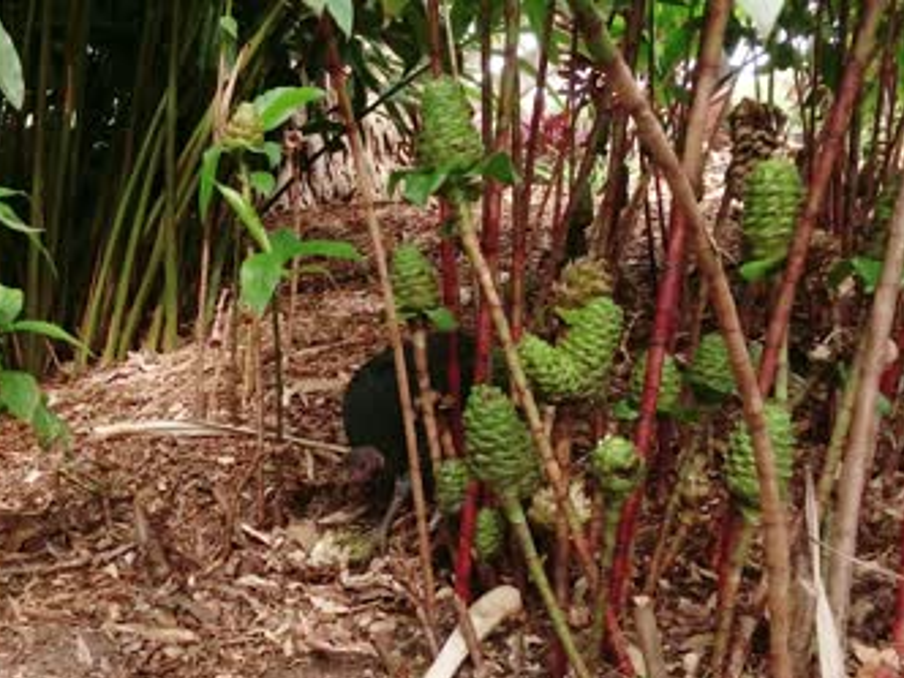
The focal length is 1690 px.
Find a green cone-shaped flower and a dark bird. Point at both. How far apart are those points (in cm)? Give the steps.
Green cone-shaped flower: pixel (499, 442), depth ≈ 201.0 cm
Dark bird: pixel (385, 420), depth ≈ 257.2 cm
Difference in the image plane ≈ 13.4 cm
Depth difference = 257.2 - 201.0 = 56.2 cm
Distance = √(difference in the image plane² + depth difference²) = √(13.4² + 56.2²) = 57.8 cm
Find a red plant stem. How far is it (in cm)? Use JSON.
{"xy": [388, 319], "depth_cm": 214.8}
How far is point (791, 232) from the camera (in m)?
1.900
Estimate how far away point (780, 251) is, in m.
1.909
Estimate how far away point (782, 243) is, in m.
1.905
